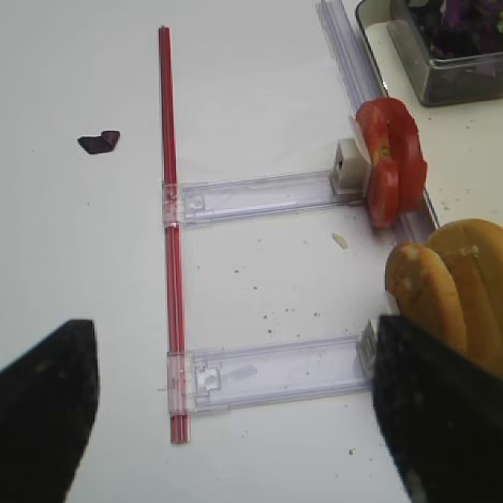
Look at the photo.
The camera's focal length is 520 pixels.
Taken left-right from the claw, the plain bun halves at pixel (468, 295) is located 12.2 centimetres to the right.
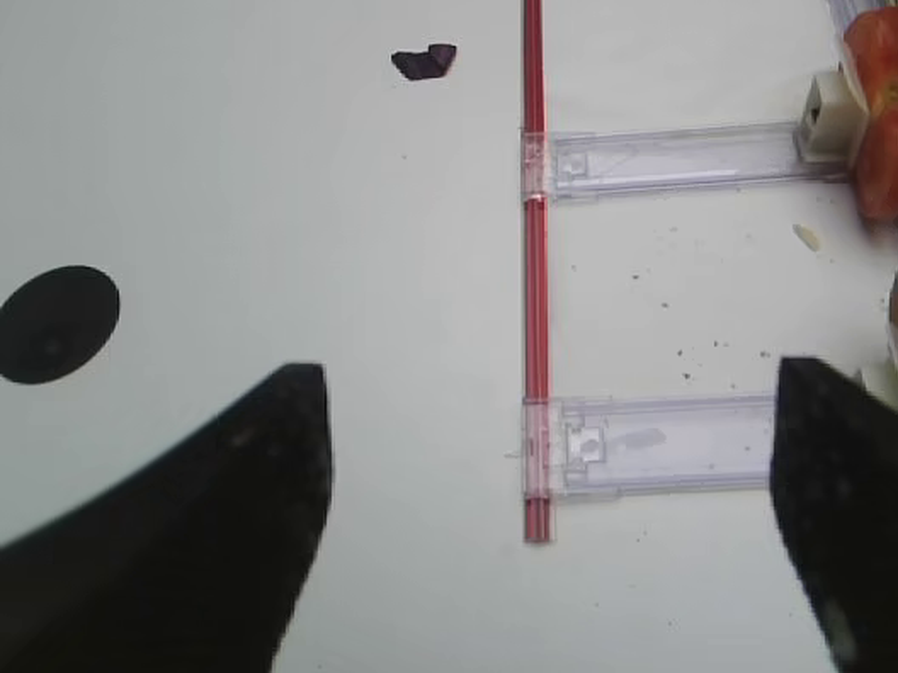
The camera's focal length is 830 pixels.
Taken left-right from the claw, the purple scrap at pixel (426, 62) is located 6.3 centimetres to the left.
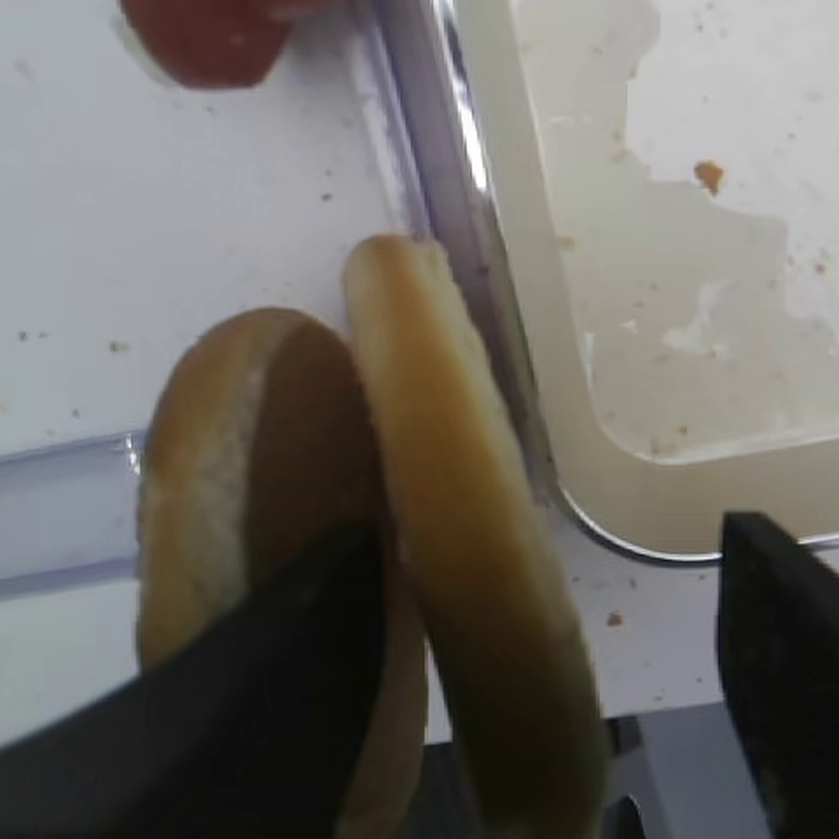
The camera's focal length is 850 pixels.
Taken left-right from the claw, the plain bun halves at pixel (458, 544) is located 1.1 centimetres to the left.
